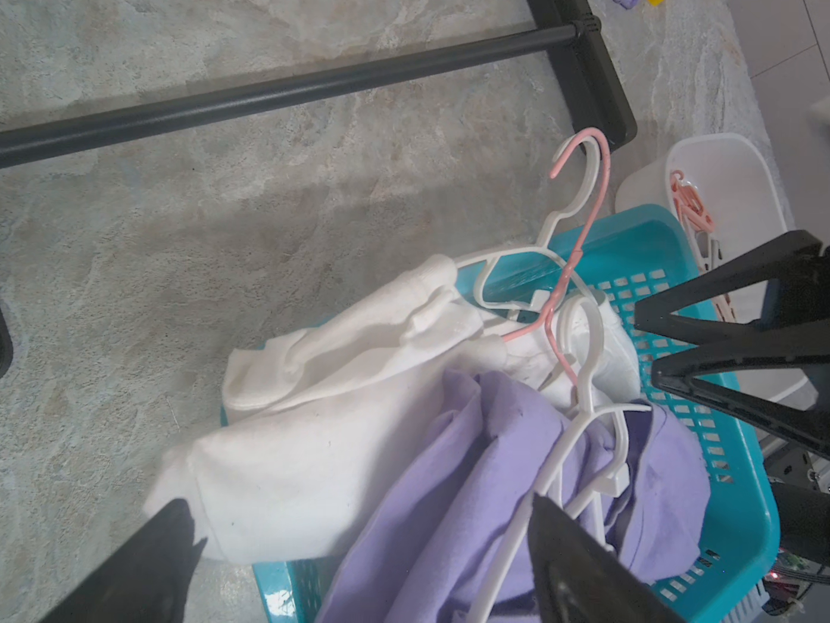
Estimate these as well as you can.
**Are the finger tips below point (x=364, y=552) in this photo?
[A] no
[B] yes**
[A] no

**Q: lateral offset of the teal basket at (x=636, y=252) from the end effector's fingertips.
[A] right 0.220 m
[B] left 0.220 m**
[A] right 0.220 m

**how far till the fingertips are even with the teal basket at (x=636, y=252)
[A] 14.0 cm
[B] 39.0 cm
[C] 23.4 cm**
[C] 23.4 cm

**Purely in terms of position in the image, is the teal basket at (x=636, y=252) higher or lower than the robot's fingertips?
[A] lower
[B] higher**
[B] higher

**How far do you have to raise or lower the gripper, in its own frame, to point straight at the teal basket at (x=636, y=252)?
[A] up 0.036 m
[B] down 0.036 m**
[B] down 0.036 m

